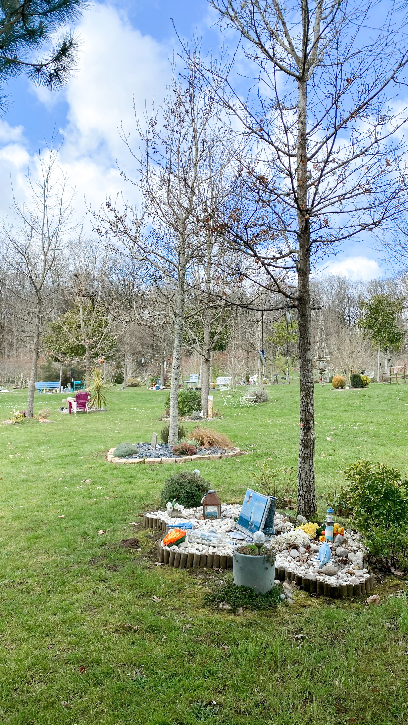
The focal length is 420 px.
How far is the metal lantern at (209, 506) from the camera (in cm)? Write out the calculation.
Opposite edges: (210, 489), (214, 518)
Actual size ≈ 33.5 cm
Apparent size = √((214 - 210)² + (518 - 489)²) = 29 px
Depth = focal length × actual size / apparent size = 420 × 33.5 / 29 = 485.2 cm
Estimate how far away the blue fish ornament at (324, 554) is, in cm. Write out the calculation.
Opposite edges: (325, 541), (320, 568)
Actual size ≈ 23.1 cm
Apparent size = √((325 - 320)² + (568 - 541)²) = 27 px
Depth = focal length × actual size / apparent size = 420 × 23.1 / 27 = 359.3 cm
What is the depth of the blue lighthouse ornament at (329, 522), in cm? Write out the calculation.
Opposite edges: (329, 507), (329, 541)
Actual size ≈ 32.1 cm
Apparent size = 541 - 507 = 34 px
Depth = focal length × actual size / apparent size = 420 × 32.1 / 34 = 396.5 cm
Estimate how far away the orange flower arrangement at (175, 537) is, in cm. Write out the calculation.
Opposite edges: (162, 541), (186, 531)
Actual size ≈ 25.1 cm
Apparent size = √((186 - 162)² + (541 - 531)²) = 26 px
Depth = focal length × actual size / apparent size = 420 × 25.1 / 26 = 405.5 cm
